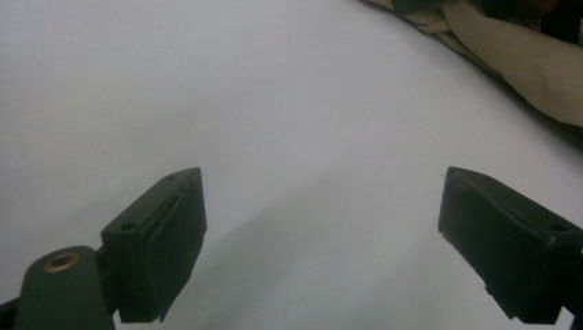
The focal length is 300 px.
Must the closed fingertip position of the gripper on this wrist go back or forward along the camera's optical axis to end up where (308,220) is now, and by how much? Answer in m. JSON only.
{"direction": "forward", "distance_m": 0.033}

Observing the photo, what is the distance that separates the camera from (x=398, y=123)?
193mm

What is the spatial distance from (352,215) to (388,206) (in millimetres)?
22

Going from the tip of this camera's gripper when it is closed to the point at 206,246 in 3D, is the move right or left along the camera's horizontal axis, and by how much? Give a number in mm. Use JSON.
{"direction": "left", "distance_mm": 47}

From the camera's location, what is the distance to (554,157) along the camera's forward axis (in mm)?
205

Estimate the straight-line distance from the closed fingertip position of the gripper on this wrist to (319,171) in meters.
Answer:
0.05

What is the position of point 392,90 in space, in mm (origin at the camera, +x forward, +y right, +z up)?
(209, 71, 53)

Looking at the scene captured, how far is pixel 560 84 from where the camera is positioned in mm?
196

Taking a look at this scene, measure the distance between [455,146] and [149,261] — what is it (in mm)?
190

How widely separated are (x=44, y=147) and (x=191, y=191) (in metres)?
0.10

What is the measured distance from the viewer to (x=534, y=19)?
0.775ft

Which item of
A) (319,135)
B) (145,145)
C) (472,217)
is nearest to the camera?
(472,217)

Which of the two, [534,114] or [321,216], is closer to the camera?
[321,216]

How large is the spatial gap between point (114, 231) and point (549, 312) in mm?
96

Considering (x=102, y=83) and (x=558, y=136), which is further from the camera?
(x=558, y=136)

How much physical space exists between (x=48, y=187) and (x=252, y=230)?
92mm

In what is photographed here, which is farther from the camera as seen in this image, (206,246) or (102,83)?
(102,83)

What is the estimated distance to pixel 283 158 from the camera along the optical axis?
16.2cm

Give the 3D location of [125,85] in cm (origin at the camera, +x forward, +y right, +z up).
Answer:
(16.8, -9.4, 4.5)

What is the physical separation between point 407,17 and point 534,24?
0.317 ft

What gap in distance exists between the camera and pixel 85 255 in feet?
0.21

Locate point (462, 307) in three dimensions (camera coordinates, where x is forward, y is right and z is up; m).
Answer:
(0.138, 0.079, -0.066)

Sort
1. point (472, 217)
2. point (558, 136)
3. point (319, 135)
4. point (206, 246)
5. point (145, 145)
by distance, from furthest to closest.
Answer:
point (558, 136) > point (319, 135) > point (145, 145) > point (206, 246) > point (472, 217)

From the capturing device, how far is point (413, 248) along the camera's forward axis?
149mm

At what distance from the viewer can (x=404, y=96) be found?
0.21 meters

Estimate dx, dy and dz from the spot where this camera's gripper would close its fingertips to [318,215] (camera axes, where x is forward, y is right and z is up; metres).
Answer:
(0.035, 0.004, -0.017)

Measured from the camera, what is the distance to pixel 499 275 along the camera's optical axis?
2.84 inches
